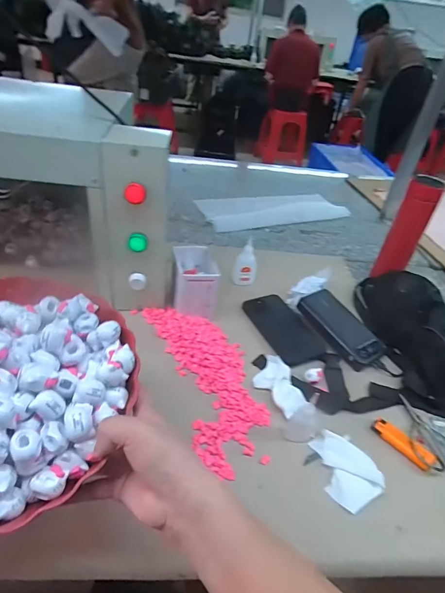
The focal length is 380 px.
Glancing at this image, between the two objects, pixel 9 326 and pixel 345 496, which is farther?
pixel 345 496

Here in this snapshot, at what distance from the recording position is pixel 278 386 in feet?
1.749

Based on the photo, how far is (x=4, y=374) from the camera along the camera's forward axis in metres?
0.313

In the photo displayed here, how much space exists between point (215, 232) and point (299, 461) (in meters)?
0.569

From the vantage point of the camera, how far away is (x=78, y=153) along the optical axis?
498 mm

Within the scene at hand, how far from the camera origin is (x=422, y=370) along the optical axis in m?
0.590

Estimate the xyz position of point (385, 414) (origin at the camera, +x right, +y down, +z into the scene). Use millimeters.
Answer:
(229, 166, 531)

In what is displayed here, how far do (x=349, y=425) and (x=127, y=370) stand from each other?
32.5cm

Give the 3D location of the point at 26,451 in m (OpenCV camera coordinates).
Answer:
(-0.146, 0.115, 0.281)

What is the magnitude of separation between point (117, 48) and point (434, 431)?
226.8cm

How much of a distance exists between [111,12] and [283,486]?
8.165ft

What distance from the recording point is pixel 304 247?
915mm

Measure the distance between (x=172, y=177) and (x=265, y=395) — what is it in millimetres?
795

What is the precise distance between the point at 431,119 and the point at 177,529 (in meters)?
1.013

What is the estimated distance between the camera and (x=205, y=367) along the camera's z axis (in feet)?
1.838

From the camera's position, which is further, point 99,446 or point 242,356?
point 242,356

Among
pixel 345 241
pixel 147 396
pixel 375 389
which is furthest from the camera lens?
pixel 345 241

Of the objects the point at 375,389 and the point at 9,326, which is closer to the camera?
the point at 9,326

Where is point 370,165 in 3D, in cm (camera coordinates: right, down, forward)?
(102.9, -91.1, 261.7)

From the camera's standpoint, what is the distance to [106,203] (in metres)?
0.532

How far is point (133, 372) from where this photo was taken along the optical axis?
1.179ft

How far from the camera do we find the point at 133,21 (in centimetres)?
219.4

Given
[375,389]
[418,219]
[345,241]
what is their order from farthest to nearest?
[345,241] > [418,219] > [375,389]
